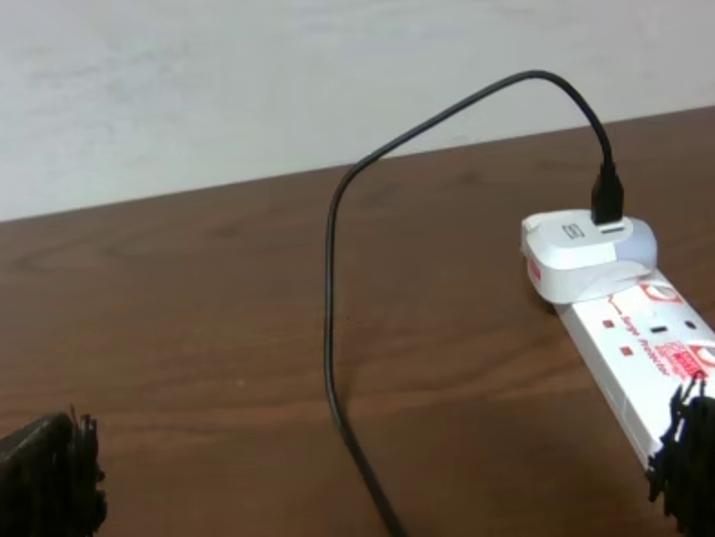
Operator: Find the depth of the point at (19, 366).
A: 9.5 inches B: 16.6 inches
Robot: B
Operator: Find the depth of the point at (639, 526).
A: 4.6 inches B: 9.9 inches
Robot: B
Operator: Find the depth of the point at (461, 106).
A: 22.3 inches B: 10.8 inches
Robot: A
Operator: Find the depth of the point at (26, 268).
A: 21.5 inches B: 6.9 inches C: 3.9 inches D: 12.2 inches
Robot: A
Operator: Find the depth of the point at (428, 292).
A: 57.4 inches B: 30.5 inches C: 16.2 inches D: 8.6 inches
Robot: C
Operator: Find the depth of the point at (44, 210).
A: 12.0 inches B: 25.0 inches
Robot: B
